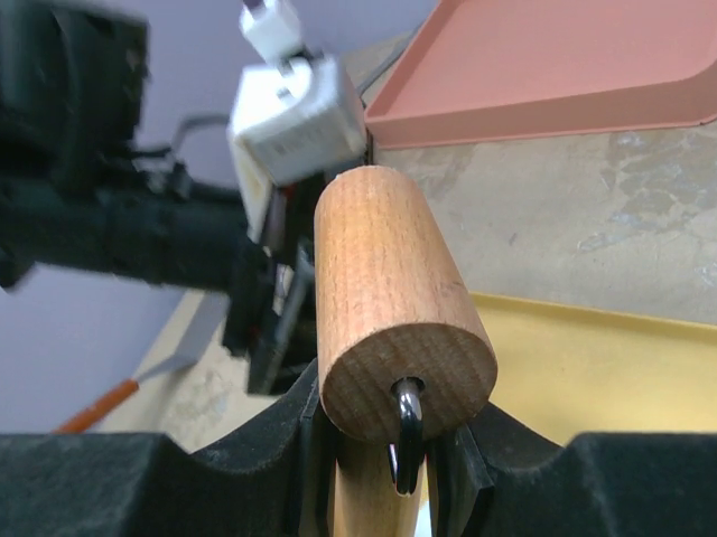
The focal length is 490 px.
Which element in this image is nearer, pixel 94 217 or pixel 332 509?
pixel 332 509

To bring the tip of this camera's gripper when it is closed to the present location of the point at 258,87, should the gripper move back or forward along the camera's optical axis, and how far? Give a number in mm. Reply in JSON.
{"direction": "forward", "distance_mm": 47}

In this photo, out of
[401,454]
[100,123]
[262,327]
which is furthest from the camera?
[262,327]

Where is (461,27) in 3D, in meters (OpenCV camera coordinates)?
(0.119, -0.280, 0.558)

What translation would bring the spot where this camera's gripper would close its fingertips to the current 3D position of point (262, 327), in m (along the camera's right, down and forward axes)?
(-0.055, 0.001, 0.094)

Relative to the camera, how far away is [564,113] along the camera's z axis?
14.34 inches

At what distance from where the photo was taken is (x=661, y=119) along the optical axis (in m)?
0.318

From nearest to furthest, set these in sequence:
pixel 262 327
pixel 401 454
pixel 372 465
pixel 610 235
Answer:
1. pixel 401 454
2. pixel 372 465
3. pixel 262 327
4. pixel 610 235

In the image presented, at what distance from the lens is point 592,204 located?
1.077 ft

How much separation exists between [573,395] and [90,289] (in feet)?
1.992

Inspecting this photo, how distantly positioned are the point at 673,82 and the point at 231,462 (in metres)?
0.343

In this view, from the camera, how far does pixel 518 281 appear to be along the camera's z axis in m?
0.335

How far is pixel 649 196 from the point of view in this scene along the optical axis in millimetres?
303

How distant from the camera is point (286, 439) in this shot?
81 millimetres

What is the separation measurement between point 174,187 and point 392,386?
7.43 inches

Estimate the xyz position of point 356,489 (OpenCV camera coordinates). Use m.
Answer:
(0.000, 0.050, 0.108)

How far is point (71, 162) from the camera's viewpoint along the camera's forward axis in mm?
210

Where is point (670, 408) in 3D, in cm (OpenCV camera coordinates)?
(15.6, 7.0, 23.0)

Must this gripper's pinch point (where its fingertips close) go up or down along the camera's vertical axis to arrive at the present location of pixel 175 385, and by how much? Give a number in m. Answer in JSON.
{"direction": "down", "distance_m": 0.108}

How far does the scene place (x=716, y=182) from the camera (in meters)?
0.277

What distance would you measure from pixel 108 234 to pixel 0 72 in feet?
0.235

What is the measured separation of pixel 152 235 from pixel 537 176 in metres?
0.284

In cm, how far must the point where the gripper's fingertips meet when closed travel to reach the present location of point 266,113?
10.1

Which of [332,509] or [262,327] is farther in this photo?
[262,327]

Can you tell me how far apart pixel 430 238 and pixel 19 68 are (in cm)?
18.5

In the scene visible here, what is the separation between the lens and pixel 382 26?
0.713 meters

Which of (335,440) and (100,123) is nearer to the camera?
(335,440)
